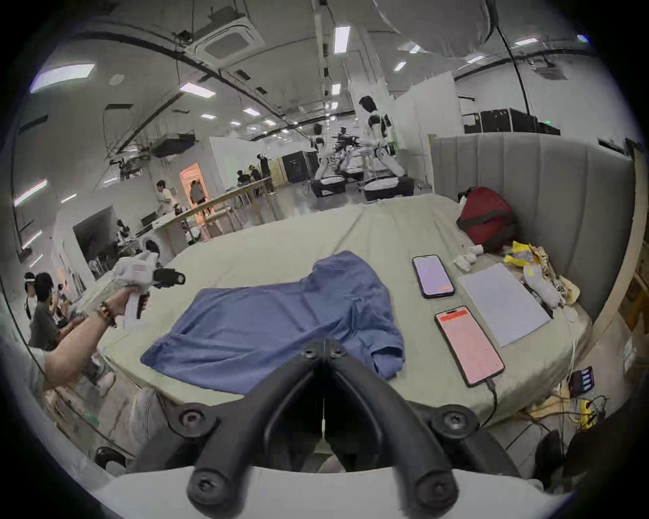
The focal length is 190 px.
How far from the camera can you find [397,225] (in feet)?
2.411

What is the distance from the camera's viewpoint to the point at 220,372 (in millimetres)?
310

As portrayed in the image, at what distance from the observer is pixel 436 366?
24.8 centimetres

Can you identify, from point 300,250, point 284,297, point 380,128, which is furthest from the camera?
point 380,128

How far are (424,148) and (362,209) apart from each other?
2613mm

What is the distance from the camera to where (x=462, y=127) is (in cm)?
160.3

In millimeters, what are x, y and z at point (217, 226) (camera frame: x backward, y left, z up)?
(-3543, 2213, 696)

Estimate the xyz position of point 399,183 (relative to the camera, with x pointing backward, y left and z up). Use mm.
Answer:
(-2269, -974, 1003)

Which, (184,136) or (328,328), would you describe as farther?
(184,136)

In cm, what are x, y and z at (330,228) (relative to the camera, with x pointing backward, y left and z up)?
(-89.3, -2.5, 14.7)

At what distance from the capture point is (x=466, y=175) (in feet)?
2.089

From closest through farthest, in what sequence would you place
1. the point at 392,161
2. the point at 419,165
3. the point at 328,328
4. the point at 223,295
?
1. the point at 328,328
2. the point at 223,295
3. the point at 392,161
4. the point at 419,165

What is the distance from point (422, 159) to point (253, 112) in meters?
6.759

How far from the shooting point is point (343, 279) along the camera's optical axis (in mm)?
487

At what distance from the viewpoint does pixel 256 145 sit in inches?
279.41

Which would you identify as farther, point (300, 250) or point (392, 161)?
point (392, 161)

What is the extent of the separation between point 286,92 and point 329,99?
6.274 ft

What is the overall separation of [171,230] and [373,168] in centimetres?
442.6

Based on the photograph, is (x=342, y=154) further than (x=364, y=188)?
Yes

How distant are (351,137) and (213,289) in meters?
2.286

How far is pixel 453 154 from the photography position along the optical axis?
69.1cm

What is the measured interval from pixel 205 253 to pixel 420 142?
342.6 centimetres

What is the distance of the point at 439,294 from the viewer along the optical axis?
1.218 ft
